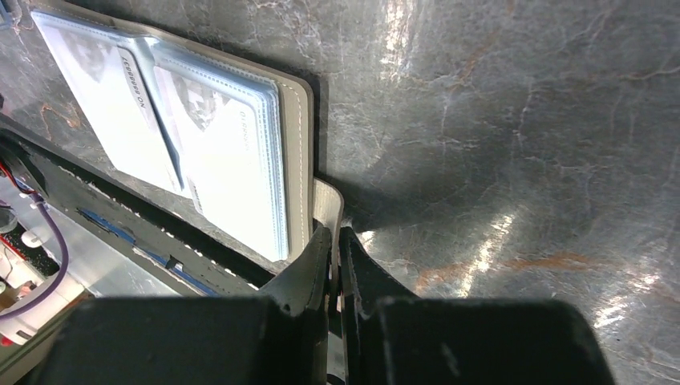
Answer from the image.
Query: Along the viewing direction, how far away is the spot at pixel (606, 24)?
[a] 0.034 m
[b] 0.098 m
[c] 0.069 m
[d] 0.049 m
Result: [c]
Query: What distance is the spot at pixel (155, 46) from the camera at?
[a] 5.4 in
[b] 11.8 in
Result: [a]
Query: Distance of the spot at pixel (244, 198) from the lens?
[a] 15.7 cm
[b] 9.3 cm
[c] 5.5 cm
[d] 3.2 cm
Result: [a]
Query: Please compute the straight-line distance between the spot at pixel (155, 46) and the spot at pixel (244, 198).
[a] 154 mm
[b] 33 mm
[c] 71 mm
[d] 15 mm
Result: [c]
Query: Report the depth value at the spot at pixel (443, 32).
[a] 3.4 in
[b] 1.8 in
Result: [a]
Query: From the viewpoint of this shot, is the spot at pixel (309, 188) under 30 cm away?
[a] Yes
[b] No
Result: [a]
